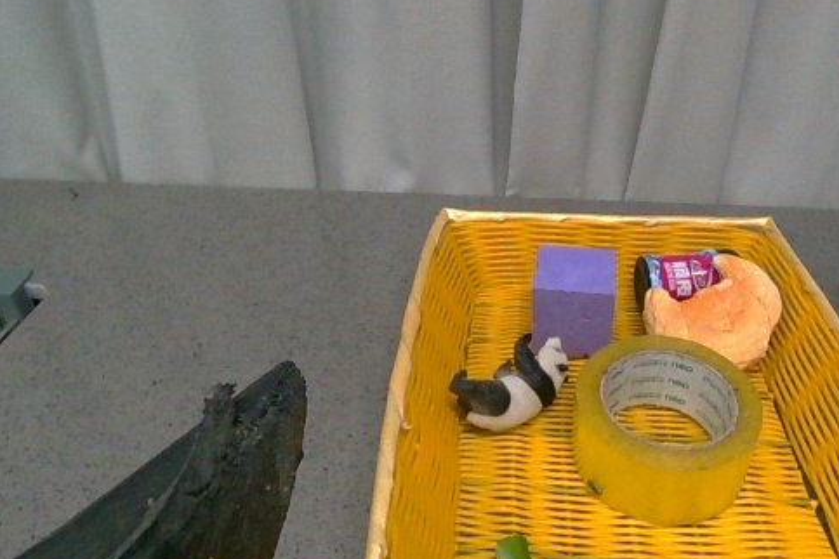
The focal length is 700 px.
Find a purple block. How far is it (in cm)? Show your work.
Location: (577, 276)
Endpoints: (570, 354), (576, 247)
Size in pixels = √((576 - 570)² + (354 - 247)²) = 107 px
Real size ≈ 7.8 cm
Distance = focal length × real size / size in pixels = 700 × 7.8 / 107 = 51.0 cm
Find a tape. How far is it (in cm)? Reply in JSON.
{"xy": [657, 483], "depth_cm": 37.3}
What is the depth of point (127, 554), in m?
0.063
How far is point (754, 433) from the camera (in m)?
0.388
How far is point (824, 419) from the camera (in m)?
0.435
